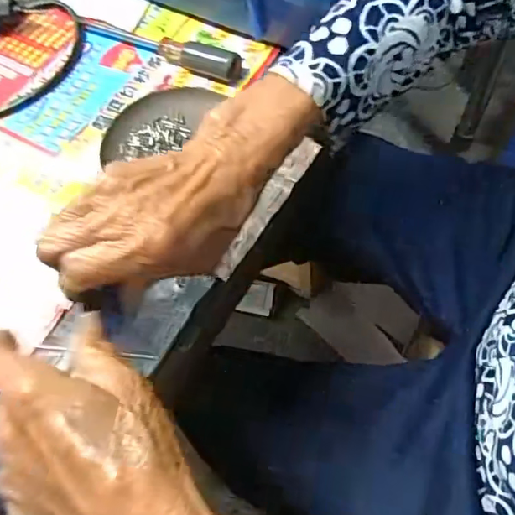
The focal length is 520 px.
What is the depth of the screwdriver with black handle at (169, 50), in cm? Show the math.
Edges: (77, 22), (243, 73)
True span ≈ 15.2 cm
Span in the image = sqrt((243 - 77)^2 + (73 - 22)^2) = 174 px
Distance from the camera = focal length * true span / span in the image = 520 * 15.2 / 174 = 45.4 cm
